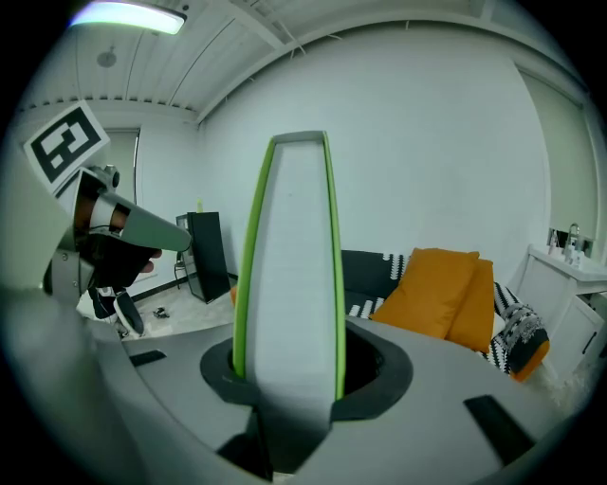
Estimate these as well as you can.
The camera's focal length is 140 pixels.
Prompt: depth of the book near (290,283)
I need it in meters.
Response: It's roughly 0.082 m from the lens.

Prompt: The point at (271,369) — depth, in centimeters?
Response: 6.5 cm, roughly.

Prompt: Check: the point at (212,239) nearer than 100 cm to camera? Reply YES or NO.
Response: NO

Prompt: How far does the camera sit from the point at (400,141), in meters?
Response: Estimated at 0.720 m.

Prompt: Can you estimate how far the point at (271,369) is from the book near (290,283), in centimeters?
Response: Straight line: 5.2 cm.

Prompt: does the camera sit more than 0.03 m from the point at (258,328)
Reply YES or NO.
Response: YES

